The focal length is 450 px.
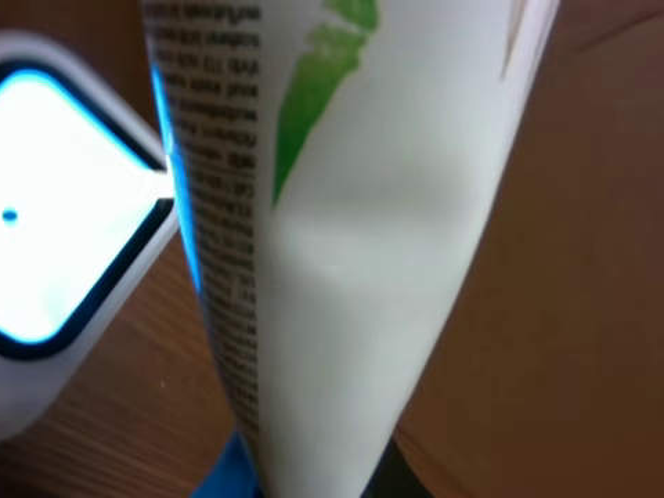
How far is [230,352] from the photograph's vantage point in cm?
7.2

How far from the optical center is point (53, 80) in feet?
0.498

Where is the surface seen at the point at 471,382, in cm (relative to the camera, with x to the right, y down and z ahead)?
(11.3, 10.9, 37.1)

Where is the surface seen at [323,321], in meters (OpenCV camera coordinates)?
(-0.001, 0.011, 0.069)

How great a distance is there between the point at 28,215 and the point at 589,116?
0.227 metres

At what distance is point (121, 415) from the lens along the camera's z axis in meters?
0.224

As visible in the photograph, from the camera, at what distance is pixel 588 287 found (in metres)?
0.274

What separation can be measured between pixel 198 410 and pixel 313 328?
0.223m

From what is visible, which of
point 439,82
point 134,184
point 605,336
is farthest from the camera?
point 605,336

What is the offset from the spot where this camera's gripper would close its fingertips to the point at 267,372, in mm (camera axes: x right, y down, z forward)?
(-5, -15, -25)

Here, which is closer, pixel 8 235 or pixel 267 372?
pixel 267 372

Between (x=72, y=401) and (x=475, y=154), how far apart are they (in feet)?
0.726

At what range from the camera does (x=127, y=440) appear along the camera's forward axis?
223 millimetres

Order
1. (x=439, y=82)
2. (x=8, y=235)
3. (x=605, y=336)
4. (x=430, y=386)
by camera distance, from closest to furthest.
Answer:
1. (x=439, y=82)
2. (x=8, y=235)
3. (x=605, y=336)
4. (x=430, y=386)

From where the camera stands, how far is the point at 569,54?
0.185 meters

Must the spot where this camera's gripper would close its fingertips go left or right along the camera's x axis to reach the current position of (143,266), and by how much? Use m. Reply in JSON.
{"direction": "left", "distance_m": 0.069}

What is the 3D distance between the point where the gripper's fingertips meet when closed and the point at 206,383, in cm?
19.6

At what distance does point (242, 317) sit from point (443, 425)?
41.0 cm

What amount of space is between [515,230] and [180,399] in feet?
0.697

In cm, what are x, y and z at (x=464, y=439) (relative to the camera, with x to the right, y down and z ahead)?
(12.7, 18.4, 44.0)

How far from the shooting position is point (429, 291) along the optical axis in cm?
7.4

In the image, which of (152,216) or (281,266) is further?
(152,216)

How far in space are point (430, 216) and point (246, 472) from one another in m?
0.044

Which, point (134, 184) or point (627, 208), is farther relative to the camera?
point (627, 208)

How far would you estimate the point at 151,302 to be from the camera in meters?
0.258

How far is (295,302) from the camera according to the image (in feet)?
0.220

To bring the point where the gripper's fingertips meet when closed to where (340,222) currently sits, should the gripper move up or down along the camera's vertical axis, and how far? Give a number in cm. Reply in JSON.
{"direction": "up", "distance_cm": 3.8}
